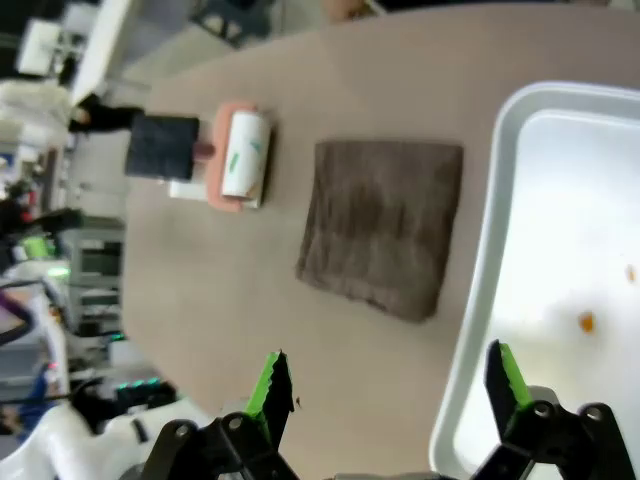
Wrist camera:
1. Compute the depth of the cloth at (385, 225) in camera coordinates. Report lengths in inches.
Depth: 13.2 in.
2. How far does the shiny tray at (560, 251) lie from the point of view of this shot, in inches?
It's 9.5 in away.
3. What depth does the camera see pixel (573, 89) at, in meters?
The depth is 0.211 m.
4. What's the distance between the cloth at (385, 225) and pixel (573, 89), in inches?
They're about 8.2 in apart.
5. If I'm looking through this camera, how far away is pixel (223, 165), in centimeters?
It's 41.5 cm away.
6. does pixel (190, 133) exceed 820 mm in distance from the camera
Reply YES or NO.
NO
